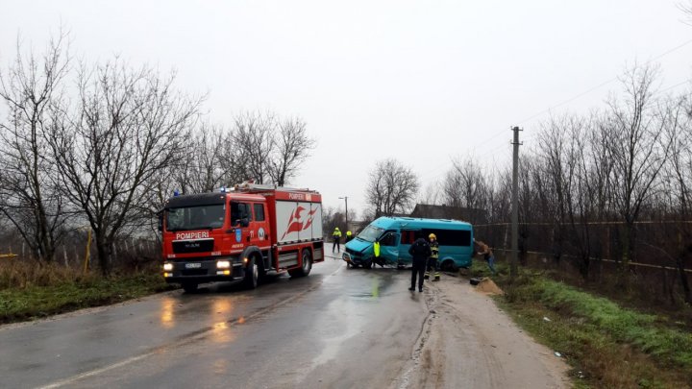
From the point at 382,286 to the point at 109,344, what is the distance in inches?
419

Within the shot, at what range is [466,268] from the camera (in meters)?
27.8

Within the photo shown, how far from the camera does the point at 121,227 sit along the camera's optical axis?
18531mm

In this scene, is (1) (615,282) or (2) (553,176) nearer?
(1) (615,282)

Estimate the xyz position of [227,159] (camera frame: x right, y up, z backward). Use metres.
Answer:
(-7.23, 2.11, -31.61)

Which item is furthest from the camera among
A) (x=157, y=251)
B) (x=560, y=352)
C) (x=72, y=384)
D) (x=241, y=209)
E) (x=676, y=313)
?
(x=157, y=251)

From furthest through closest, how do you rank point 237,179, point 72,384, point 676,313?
point 237,179, point 676,313, point 72,384

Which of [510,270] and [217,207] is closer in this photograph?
[217,207]

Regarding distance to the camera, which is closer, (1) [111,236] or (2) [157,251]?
(1) [111,236]

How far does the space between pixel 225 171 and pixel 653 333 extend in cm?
2382

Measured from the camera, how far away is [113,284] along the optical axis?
14867 mm

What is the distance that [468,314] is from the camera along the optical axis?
39.9ft

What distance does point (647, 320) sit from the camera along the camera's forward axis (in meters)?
12.2

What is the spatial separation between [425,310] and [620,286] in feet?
28.2

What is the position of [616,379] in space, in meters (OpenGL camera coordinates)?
(3.58, -2.45, -6.86)

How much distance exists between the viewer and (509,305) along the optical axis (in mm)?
14531

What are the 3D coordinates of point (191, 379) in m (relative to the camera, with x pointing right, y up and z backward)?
(-1.75, -2.11, -5.89)

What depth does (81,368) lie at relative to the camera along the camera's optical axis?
21.0 feet

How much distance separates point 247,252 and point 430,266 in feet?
28.7

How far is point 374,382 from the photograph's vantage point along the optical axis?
604 centimetres

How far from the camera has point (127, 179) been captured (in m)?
17.3

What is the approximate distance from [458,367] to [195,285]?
11123 mm

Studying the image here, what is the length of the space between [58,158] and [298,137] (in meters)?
30.7
